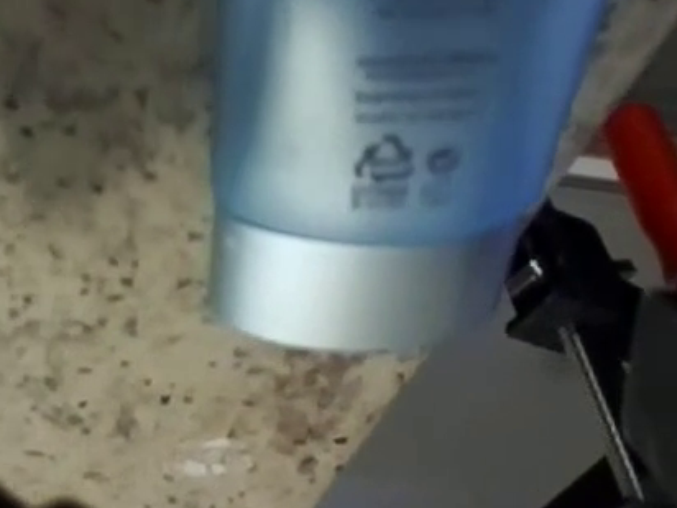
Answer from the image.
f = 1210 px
If I'm looking through this camera, how far away is pixel (168, 244)?
[A] 7.5 inches
[B] 12.1 inches
Answer: A
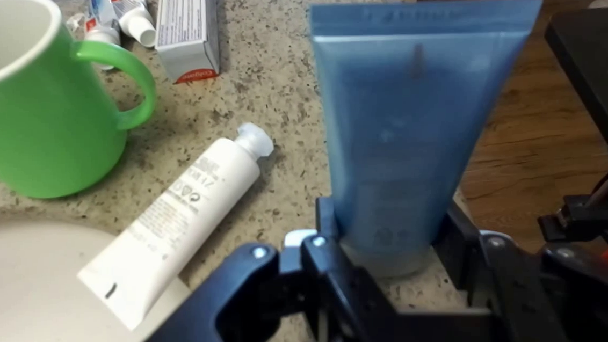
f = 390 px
If I'm looking through this camera, how far away is pixel (601, 160)?
[A] 73.4 inches
[B] 50.2 inches
Answer: B
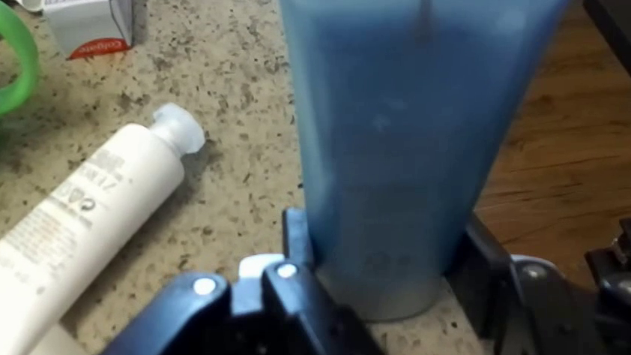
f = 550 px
If I'm looking through this camera, how far away is pixel (413, 236)?
[A] 5.8 inches
[B] 8.3 inches
[C] 4.0 inches
Answer: A
